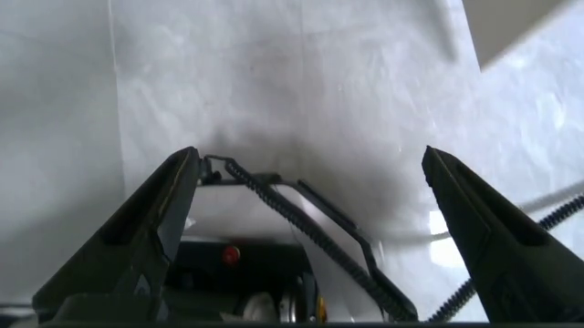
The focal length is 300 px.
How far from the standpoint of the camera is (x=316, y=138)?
688 mm

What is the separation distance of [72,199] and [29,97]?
0.25 meters

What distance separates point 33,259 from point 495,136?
1.00 m

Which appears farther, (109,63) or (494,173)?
(109,63)

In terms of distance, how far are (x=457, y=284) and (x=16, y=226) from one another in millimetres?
923

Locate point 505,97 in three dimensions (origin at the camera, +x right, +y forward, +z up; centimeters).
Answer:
(41.6, 57.6, 13.0)

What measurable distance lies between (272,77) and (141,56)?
1.285 feet

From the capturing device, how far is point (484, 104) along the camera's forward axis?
0.59 metres

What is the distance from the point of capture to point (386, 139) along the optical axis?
0.64 metres

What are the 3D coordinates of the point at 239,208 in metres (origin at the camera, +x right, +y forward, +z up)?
(-0.085, 0.491, -0.073)

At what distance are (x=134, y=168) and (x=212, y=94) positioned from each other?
0.32 m

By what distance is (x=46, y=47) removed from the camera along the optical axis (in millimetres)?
681

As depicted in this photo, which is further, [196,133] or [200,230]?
[196,133]

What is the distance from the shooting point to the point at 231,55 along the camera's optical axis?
739mm

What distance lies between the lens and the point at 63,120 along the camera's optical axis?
70.8 centimetres

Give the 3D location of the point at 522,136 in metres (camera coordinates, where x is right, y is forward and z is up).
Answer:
(0.448, 0.573, 0.054)

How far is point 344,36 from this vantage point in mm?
658

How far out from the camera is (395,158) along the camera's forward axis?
0.64 meters

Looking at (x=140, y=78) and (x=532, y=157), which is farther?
(x=140, y=78)

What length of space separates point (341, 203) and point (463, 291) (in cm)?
30.2

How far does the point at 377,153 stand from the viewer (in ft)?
2.13
